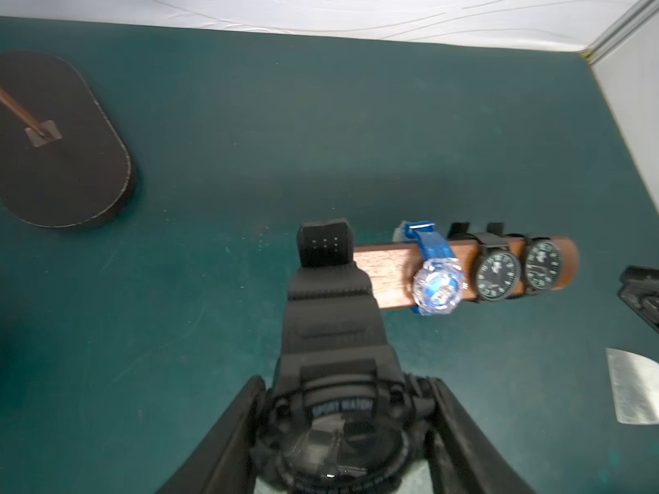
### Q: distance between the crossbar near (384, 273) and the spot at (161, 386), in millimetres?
255 millimetres

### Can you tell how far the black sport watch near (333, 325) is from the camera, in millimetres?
84 millimetres

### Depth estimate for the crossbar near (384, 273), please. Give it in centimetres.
20.1 centimetres

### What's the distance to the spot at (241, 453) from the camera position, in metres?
0.070 metres

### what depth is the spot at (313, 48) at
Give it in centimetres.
42.5 centimetres

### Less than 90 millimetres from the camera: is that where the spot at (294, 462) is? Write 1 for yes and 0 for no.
1

